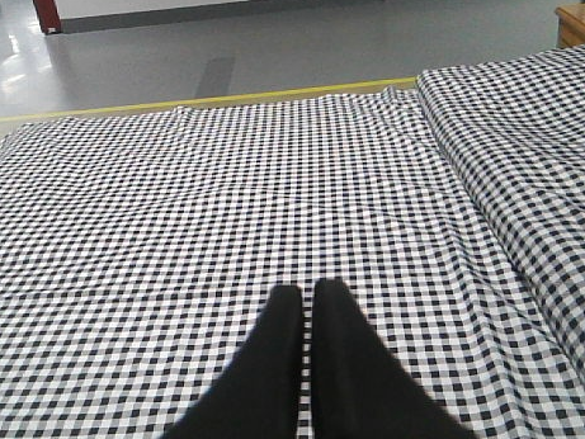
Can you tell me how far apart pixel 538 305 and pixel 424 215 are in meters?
0.271

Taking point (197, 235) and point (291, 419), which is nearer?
point (291, 419)

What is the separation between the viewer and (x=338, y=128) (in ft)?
4.391

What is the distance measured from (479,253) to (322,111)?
659 millimetres

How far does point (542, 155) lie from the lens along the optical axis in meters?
0.976

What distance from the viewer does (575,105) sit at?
43.84 inches

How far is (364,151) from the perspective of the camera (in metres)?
1.224

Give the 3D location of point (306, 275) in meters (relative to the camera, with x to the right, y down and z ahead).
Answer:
(0.020, 0.080, 0.899)

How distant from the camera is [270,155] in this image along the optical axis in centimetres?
127.0

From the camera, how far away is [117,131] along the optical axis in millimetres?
1489

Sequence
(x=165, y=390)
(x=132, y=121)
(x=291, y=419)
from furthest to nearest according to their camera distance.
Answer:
(x=132, y=121) > (x=165, y=390) > (x=291, y=419)

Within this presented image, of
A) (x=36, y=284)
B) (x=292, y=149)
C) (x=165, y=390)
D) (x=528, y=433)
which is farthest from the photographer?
(x=292, y=149)

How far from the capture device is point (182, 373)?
2.480 feet

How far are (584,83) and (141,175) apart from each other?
2.882 feet

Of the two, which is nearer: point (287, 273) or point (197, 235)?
point (287, 273)

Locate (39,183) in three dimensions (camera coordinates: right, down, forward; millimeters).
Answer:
(-508, -74, 1283)

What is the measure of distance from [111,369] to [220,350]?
0.130m

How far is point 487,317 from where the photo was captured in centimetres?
76.8

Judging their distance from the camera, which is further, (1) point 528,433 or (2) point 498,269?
(2) point 498,269

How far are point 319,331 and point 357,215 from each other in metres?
0.924

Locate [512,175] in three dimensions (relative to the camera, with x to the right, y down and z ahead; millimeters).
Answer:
(328, -65, 932)

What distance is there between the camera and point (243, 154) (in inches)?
50.68

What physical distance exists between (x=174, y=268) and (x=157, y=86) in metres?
2.649
